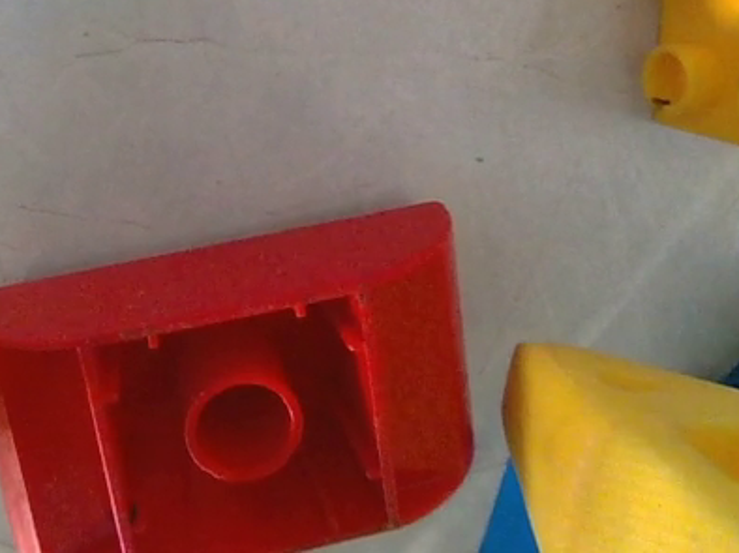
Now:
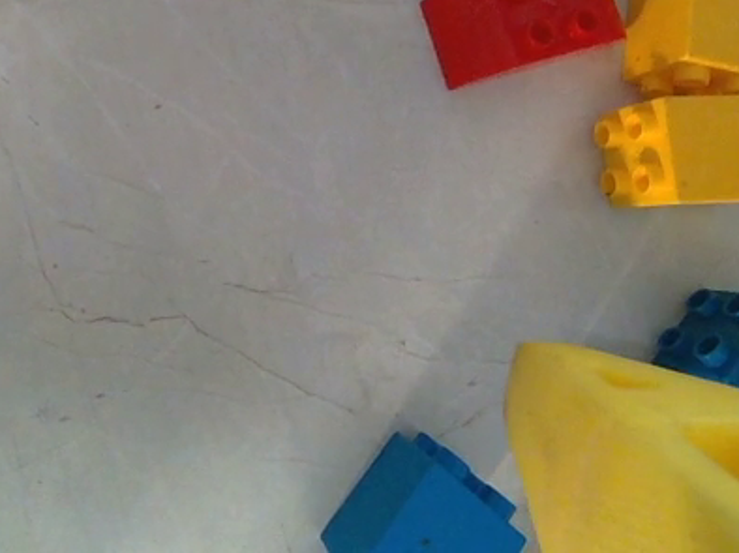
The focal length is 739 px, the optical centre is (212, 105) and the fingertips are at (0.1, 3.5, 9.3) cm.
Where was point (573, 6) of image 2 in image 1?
out of view
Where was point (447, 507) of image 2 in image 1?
out of view
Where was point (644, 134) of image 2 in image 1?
out of view
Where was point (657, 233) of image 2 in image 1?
[734, 186]
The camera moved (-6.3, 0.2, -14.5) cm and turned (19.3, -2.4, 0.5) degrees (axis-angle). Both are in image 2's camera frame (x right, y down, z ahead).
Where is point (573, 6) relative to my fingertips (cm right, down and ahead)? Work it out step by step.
Match in image 1: out of view, so can't triangulate
Depth ~ 23.2 cm
Right of the camera = (x - centre x) * depth / focal length = (573 - 212) * 23.2 / 739 = 11.3 cm
Down from the camera = (y - centre y) * depth / focal length = (6 - 105) * 23.2 / 739 = -3.1 cm
Offset = (right, down, depth) - fingertips = (11.3, -3.1, 23.2) - (0.1, 3.5, 9.3) = (11.2, -6.6, 13.9) cm
Between the fingers? no
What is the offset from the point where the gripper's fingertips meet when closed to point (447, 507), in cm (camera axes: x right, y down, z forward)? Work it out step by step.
Match in image 1: out of view, so can't triangulate
Depth ~ 19.0 cm
Right of the camera ~ 6.1 cm
Down from the camera ~ 10.5 cm
Offset = (right, down, depth) - fingertips = (6.1, 10.5, 19.0) - (0.1, 3.5, 9.3) = (6.0, 7.0, 9.7) cm
Between the fingers? no
